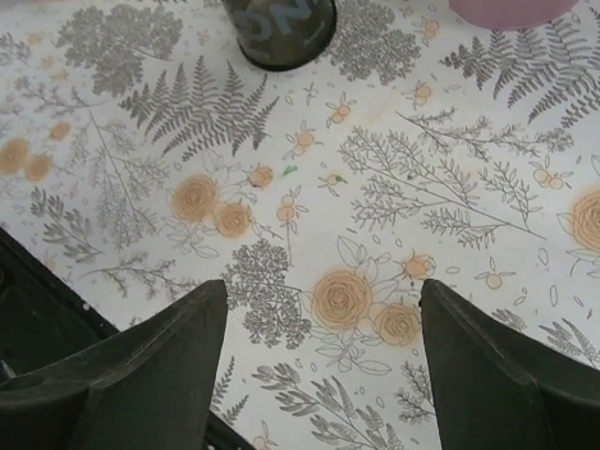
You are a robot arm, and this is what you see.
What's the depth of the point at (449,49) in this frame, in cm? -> 37.2 centimetres
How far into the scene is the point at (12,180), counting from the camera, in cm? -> 47.7 centimetres
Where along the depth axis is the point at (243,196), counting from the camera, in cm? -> 38.6 centimetres
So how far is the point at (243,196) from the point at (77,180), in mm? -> 166 millimetres
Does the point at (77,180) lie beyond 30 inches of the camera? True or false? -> False
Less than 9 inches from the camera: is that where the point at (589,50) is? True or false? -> False
